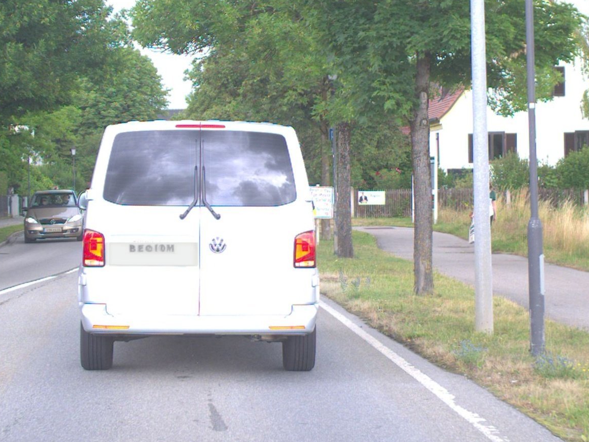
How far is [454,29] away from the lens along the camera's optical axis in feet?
67.8

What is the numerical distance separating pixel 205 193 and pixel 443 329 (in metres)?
5.31

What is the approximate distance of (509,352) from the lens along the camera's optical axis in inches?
585

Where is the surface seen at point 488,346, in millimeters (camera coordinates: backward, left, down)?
(-15496, -1715, 1102)

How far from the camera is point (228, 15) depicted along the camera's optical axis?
1245 inches

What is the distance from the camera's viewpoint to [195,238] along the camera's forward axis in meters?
12.8

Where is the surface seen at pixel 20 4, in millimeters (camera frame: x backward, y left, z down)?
(-45479, 7156, -5618)

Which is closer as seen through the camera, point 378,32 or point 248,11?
point 378,32

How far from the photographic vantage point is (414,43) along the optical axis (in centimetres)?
2097

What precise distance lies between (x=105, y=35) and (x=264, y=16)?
542 inches

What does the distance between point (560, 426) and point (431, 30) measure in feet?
34.6

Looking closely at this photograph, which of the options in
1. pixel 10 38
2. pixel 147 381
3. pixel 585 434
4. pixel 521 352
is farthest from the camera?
pixel 10 38

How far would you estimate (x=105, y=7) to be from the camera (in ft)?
157

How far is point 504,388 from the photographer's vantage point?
12838 mm

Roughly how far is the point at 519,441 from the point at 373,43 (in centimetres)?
1219

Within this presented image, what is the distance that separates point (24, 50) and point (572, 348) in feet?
101

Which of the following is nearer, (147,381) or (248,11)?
(147,381)

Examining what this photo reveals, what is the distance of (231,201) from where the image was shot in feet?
41.9

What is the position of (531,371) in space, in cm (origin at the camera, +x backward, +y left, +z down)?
(-1360, -183, 116)

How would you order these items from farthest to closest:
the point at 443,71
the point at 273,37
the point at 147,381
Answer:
the point at 273,37, the point at 443,71, the point at 147,381

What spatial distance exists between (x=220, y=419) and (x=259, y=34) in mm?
21495

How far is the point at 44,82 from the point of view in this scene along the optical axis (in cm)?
4521

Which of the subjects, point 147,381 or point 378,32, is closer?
point 147,381
